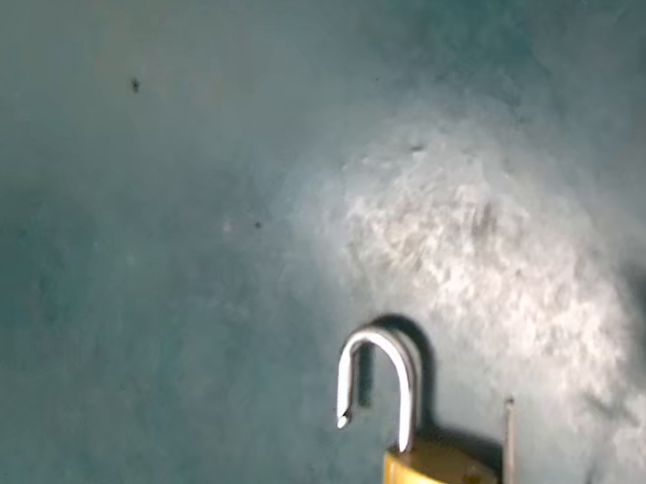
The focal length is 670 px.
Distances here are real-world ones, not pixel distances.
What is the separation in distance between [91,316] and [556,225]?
0.148 metres

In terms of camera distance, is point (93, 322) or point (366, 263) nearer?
point (366, 263)

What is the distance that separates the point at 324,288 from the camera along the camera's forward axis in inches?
6.38

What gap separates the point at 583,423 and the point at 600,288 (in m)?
0.027

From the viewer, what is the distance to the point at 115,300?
213 mm

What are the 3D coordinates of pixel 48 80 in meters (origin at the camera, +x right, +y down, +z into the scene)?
(-0.072, -0.043, 0.210)

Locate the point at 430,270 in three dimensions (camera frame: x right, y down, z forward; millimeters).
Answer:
(23, 5, 142)

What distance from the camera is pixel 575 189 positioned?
11.7 cm

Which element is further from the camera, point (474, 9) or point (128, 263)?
point (128, 263)

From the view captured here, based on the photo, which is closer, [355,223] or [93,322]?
[355,223]

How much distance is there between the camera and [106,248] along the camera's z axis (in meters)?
0.211

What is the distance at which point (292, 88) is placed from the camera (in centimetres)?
15.5

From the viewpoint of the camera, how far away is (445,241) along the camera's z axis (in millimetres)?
138

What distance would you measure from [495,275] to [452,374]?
0.080ft

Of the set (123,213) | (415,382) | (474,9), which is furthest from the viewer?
(123,213)

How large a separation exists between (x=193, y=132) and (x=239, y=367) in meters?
0.057

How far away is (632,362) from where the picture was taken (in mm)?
117

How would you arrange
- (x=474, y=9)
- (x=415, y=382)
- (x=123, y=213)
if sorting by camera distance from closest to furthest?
(x=474, y=9) → (x=415, y=382) → (x=123, y=213)

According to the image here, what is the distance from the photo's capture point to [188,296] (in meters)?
0.193

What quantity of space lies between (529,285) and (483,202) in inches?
0.70

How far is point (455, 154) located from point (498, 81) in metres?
0.017

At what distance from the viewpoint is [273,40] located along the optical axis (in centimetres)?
15.6

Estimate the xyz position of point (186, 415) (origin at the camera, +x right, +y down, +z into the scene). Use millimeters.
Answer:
(-33, 43, 204)
